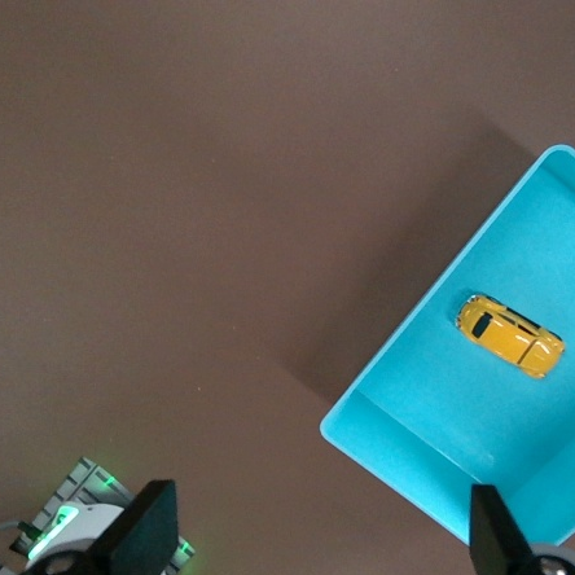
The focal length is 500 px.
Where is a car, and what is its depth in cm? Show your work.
Location: (509, 334)
Opposite edges: (461, 307), (556, 363)
Size in the image = sqrt((556 - 461)**2 + (363 - 307)**2) = 110 px
Physical size ~ 10.5 cm
Distance from the camera = focal length * physical size / size in the image = 500 * 10.5 / 110 = 47.7 cm
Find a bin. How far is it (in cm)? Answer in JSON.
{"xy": [422, 481], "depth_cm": 49.5}
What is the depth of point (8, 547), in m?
0.73
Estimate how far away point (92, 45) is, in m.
0.51
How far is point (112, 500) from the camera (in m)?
0.67
